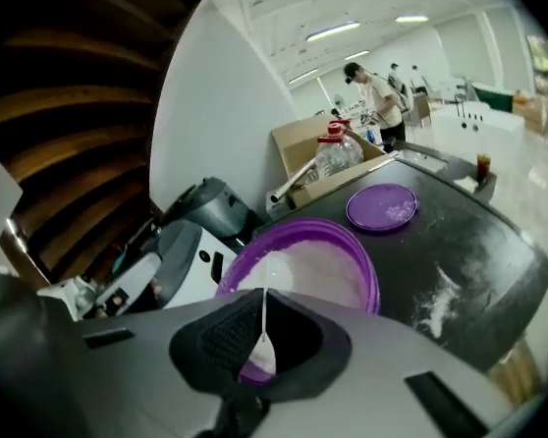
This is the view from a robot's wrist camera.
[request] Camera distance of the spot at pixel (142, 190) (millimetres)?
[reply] 1191 millimeters.
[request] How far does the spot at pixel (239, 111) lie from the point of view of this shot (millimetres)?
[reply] 1051 millimeters.
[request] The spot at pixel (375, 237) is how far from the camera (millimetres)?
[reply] 276 millimeters.
